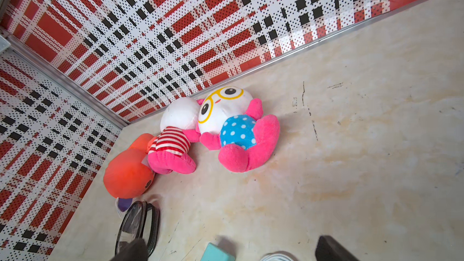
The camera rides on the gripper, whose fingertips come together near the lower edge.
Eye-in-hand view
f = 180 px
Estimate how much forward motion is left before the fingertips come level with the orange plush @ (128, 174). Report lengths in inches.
10.5 in
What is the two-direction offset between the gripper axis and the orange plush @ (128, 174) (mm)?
Left 221 mm, then down 136 mm
